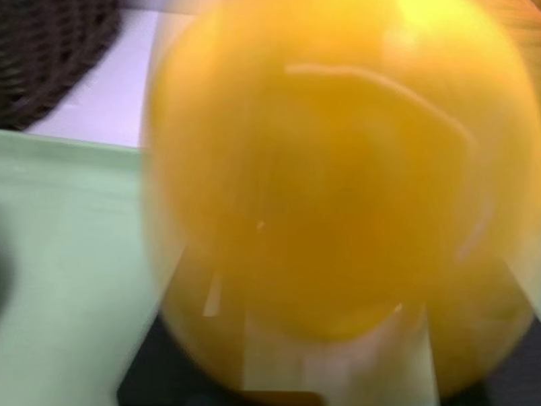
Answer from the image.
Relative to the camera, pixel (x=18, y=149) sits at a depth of 21.8 centimeters.
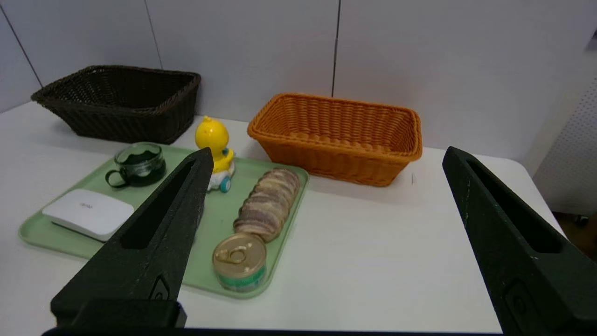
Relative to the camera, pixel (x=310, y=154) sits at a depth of 51.4 centimeters.
